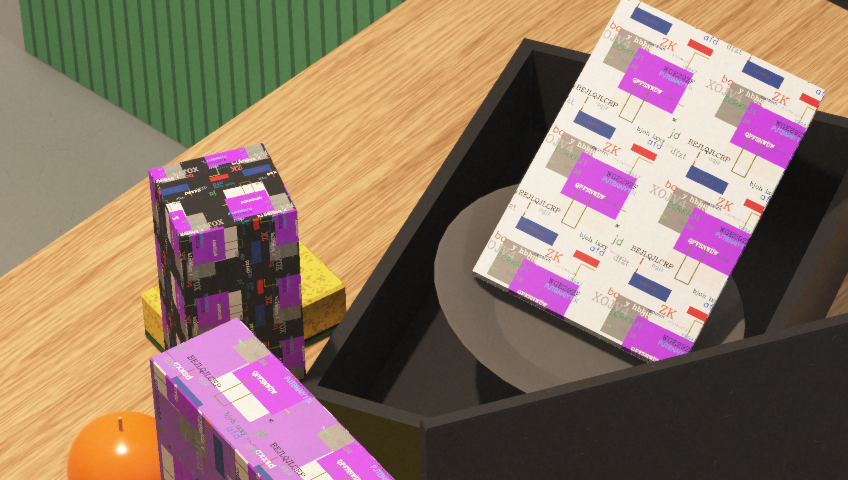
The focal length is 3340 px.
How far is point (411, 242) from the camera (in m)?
2.157
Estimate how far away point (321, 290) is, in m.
2.173
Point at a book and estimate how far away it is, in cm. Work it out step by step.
Location: (649, 183)
Opposite edges: (574, 324), (723, 41)
Span in pixels = √((723 - 574)² + (324 - 41)²) = 320 px
Actual span ≈ 21.3 cm
Depth = focal length × actual span / span in pixels = 3340 × 21.3 / 320 = 222.3 cm
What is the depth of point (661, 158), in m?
2.129
